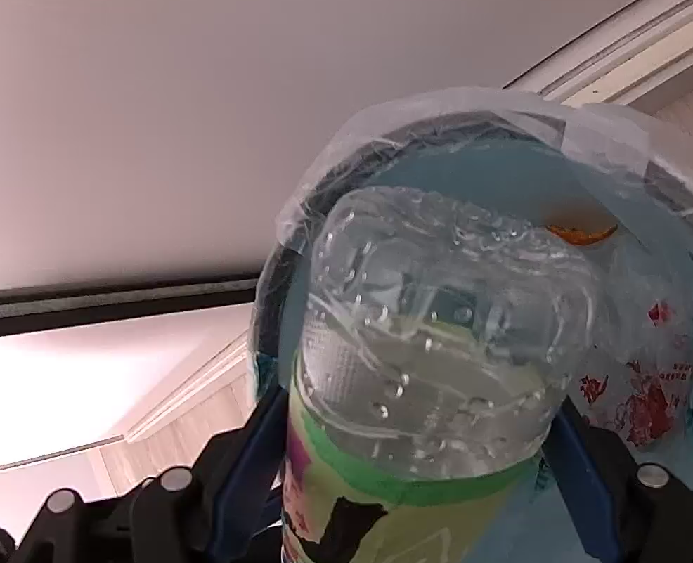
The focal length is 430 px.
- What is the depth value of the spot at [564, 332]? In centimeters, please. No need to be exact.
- Close to 8 centimeters.
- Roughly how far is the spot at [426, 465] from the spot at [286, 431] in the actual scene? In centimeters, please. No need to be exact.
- About 4 centimeters.
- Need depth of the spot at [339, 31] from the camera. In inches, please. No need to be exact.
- The depth is 8 inches.
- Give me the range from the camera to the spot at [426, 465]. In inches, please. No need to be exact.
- It's 3 inches away.
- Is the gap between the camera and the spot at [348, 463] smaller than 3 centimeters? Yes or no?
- no
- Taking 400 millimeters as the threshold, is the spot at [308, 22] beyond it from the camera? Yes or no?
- no
